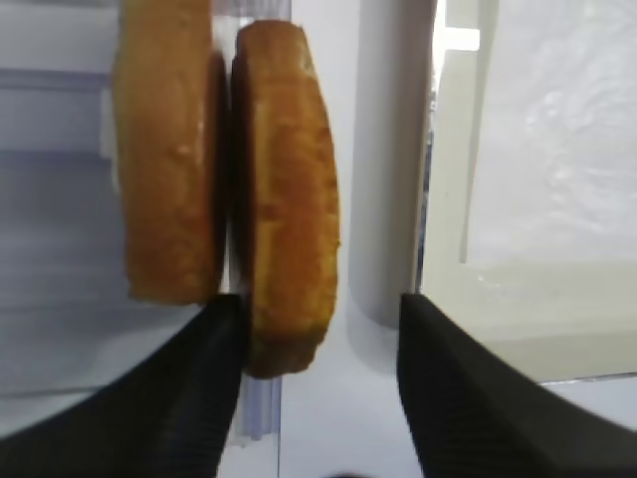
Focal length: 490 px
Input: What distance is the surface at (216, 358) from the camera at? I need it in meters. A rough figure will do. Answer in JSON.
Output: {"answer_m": 0.09}
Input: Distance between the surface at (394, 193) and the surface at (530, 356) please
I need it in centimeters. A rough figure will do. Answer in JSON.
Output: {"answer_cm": 11}
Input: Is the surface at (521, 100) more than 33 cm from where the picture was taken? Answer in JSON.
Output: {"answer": false}
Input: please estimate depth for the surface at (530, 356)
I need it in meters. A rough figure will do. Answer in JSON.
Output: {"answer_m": 0.25}
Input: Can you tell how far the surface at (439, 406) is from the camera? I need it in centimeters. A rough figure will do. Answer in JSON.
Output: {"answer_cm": 9}
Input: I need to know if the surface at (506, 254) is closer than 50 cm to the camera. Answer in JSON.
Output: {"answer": true}
